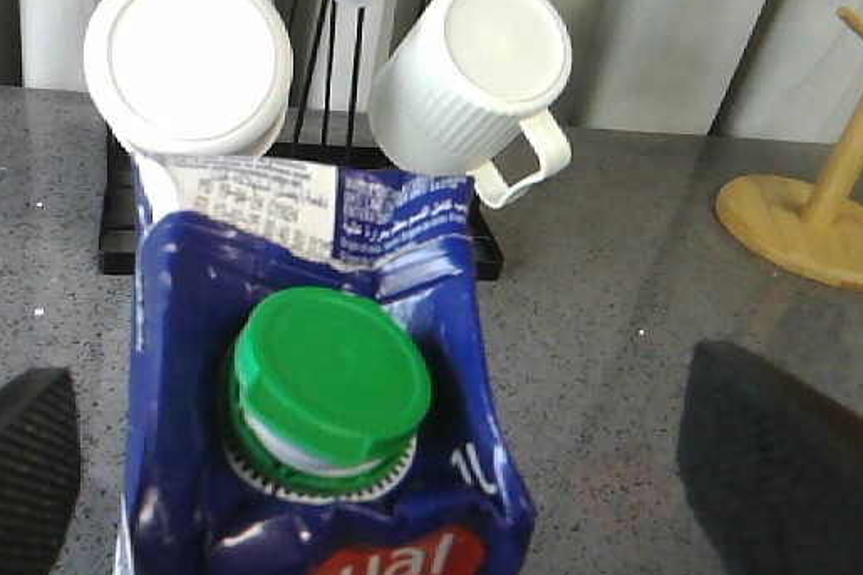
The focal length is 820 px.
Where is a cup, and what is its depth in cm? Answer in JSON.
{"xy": [471, 81], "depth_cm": 37.5}
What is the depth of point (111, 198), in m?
0.472
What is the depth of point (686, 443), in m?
0.099
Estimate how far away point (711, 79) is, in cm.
67.5
